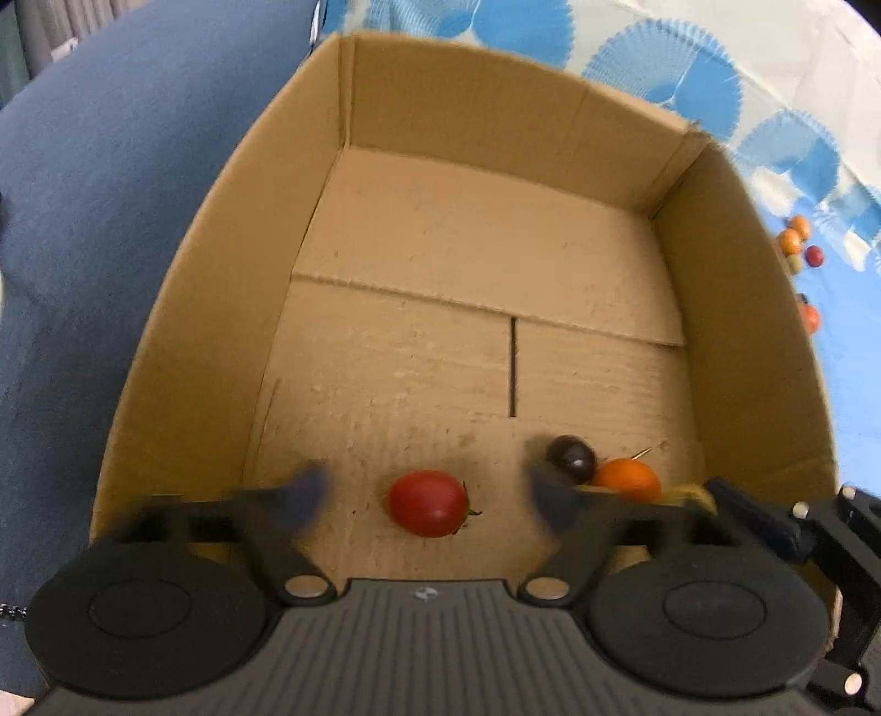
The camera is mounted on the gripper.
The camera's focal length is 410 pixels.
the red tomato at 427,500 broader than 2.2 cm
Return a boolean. true
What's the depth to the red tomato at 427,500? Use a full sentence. The camera is separated from the red tomato at 427,500 by 16.3 cm.
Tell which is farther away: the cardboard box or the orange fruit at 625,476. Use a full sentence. Comparing the cardboard box with the orange fruit at 625,476, the object at greater depth is the cardboard box.
